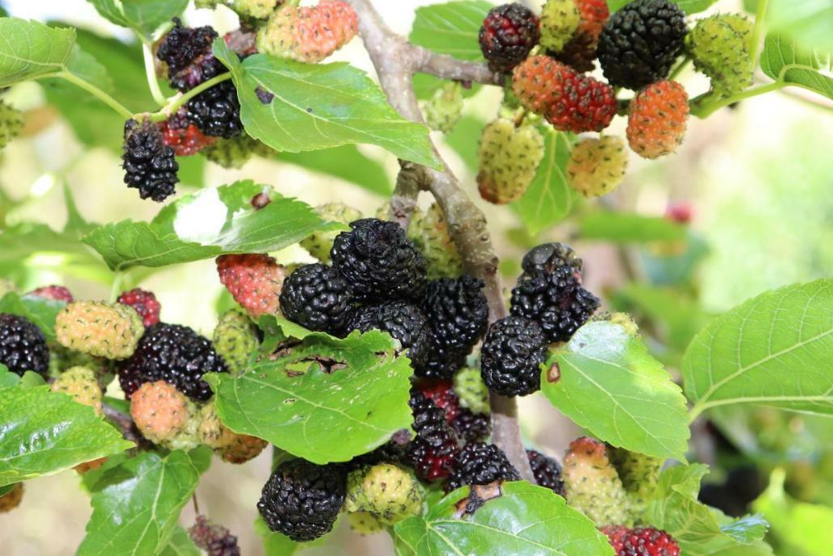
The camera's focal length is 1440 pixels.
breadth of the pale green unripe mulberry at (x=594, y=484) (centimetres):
1.3
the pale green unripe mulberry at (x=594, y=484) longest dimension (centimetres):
2.1
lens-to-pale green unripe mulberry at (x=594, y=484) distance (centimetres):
32.4
